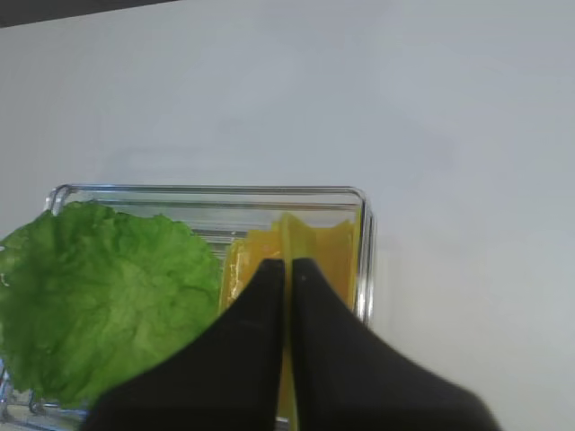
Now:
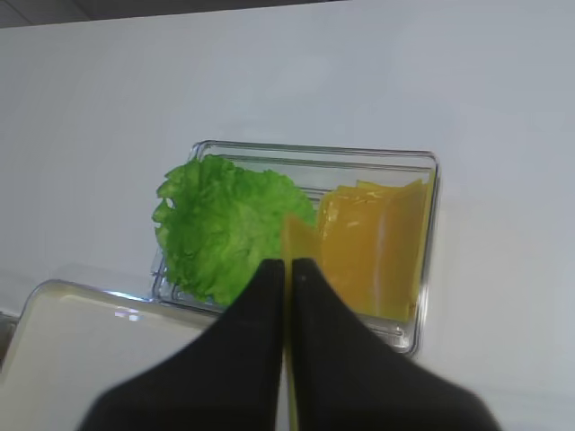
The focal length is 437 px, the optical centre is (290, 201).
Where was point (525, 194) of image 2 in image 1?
[488, 222]
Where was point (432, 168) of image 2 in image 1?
[358, 205]
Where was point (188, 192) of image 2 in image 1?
[37, 261]
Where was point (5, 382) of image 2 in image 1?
out of view
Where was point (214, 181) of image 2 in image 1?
[82, 238]
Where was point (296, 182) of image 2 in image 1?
[197, 227]
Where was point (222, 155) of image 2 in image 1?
[93, 201]
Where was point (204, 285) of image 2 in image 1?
[73, 387]
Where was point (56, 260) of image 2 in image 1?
out of view
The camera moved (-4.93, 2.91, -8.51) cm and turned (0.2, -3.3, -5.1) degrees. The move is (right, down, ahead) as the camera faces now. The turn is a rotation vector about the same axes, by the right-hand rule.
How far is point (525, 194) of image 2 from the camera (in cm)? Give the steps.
Same point in image 1: (488, 222)
Lens distortion: small
Without the rotation = (488, 222) rotated by (-0.2, 3.3, 5.1) degrees = (516, 243)
Disparity in y = 243 − 194 = 49 px
Pixels from centre = 243 − 201 = 42 px
Depth = (focal length × move down − pixels from centre × move ahead) ÷ disparity = (437 × 2.91 − 42 × (-8.51)) ÷ 49 = (1271.67 − (-357.42)) ÷ 49 = 1629.09 ÷ 49 = 33.2 cm
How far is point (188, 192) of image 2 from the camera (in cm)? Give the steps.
Same point in image 1: (37, 261)
Lens distortion: small
Without the rotation = (37, 261) rotated by (-0.2, 3.3, 5.1) degrees = (65, 240)
Disparity in x = 65 − 188 = -123 px
Pixels from centre = 65 − 290 = -225 px
Depth = (focal length × move right − pixels from centre × move ahead) ÷ disparity = (437 × (-4.93) − (-225) × (-8.51)) ÷ (-123) = (-2154.41 − 1914.75) ÷ (-123) = -4069.16 ÷ (-123) = 33.1 cm
